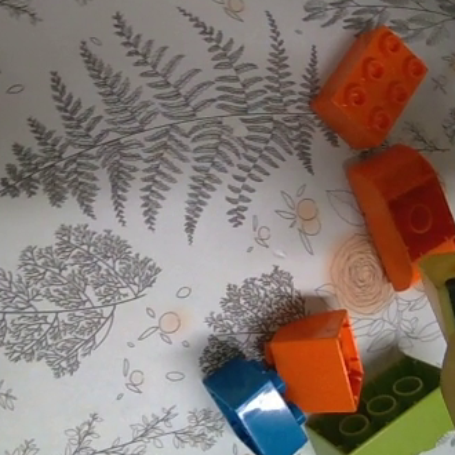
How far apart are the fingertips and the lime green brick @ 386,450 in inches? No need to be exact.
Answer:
7in
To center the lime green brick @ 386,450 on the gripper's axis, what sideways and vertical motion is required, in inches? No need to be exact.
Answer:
Right by 3in, then down by 5in
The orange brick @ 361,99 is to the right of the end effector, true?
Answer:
Yes
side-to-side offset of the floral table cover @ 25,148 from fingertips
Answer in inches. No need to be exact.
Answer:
Left by 2in
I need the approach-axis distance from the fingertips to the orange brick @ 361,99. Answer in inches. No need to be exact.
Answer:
6in
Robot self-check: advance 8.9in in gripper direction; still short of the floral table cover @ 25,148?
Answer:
No
